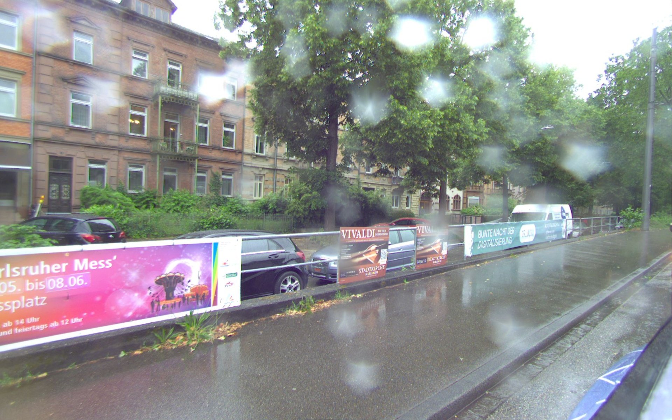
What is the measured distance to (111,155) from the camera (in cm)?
2144

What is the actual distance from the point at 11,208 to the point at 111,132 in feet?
21.1

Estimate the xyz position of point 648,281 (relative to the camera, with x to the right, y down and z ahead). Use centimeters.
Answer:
(639, 148, 701)

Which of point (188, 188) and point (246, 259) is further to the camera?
point (188, 188)

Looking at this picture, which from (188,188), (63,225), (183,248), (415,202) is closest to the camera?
(183,248)

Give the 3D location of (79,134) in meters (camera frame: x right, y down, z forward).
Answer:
(-14.75, -4.02, 20.38)

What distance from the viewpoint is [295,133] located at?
1996 centimetres

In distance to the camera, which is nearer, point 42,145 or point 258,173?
point 42,145

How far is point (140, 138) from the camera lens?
74.1 ft

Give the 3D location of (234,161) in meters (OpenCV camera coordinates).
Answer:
(-7.53, -3.34, 26.88)

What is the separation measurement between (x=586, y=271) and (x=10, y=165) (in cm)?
2244

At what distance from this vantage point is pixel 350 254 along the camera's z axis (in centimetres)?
543

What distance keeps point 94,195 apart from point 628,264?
65.4 ft

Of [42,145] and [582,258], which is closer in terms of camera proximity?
[582,258]

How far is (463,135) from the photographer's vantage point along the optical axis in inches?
546

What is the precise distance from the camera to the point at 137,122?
27.1 m

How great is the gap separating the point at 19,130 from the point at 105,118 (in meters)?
4.09

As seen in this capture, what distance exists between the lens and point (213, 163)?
25.9m

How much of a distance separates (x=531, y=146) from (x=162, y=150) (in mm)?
27086

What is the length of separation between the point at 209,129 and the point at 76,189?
30.0 feet

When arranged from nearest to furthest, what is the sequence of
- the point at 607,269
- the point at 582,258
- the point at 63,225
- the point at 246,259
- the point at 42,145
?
the point at 246,259 < the point at 607,269 < the point at 582,258 < the point at 63,225 < the point at 42,145

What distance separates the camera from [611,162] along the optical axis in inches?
1631

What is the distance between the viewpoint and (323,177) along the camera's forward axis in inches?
587
